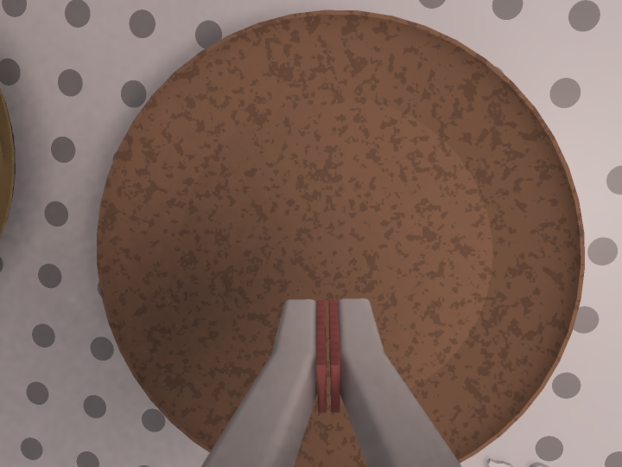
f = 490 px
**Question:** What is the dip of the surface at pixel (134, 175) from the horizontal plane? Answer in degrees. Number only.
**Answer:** 39

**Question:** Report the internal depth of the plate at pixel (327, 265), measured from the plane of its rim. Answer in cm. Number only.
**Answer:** 2

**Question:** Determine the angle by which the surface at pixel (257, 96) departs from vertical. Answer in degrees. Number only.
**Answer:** 61

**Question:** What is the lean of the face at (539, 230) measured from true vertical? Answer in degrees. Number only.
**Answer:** 56

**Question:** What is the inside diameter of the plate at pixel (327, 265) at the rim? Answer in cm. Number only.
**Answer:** 21

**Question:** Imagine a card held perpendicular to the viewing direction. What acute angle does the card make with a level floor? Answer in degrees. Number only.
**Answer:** 10

